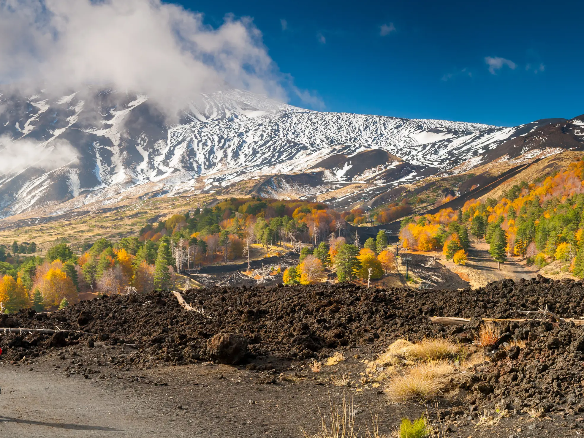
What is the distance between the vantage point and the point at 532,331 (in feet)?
41.0

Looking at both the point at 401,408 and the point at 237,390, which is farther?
the point at 237,390

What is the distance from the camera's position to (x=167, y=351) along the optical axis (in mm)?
16903

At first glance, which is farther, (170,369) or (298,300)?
(298,300)

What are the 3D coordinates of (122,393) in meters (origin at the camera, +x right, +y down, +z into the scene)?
(-3.88, 4.07, 13.63)

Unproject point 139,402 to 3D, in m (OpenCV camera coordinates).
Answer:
(-3.25, 3.98, 12.64)

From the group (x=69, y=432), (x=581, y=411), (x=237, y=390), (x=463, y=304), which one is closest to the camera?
(x=581, y=411)

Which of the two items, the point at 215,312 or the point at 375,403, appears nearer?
the point at 375,403

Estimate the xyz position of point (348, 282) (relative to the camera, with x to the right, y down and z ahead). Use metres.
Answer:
(2.65, 2.92, 25.54)

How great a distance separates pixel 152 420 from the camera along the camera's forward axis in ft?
36.6

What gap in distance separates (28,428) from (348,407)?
581 cm

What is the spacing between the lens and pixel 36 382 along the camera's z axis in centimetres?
1538

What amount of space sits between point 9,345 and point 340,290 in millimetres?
12075

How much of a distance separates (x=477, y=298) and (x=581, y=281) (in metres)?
5.16

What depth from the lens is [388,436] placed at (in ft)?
29.3

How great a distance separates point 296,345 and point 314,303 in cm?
484

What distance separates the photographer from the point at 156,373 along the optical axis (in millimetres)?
15509

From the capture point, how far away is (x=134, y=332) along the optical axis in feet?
68.0

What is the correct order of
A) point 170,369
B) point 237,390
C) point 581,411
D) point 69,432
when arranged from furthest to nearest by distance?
point 170,369 → point 237,390 → point 69,432 → point 581,411

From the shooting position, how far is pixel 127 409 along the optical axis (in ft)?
39.8

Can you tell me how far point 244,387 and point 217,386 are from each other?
0.69 metres

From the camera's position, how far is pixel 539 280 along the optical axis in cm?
2258

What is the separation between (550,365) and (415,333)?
21.4ft
